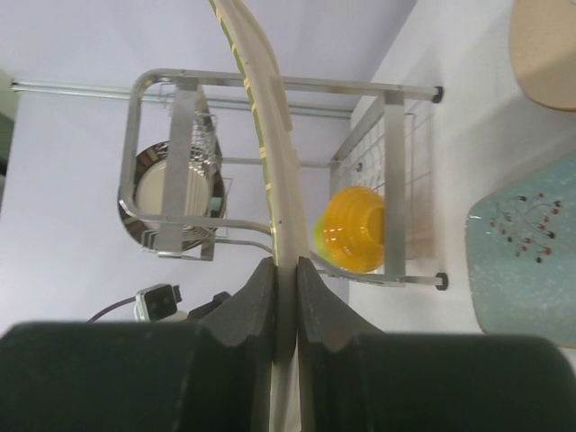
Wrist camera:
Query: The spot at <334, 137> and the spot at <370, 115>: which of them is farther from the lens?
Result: the spot at <334, 137>
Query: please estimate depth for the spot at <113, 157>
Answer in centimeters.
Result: around 97.3 centimetres
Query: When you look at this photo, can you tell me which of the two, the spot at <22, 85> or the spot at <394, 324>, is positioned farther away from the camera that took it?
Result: the spot at <22, 85>
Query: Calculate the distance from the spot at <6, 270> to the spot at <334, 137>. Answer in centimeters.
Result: around 96.8 centimetres
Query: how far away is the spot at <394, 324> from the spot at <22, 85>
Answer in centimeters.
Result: around 113.6 centimetres
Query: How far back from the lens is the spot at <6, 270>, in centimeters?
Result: around 91.9 centimetres
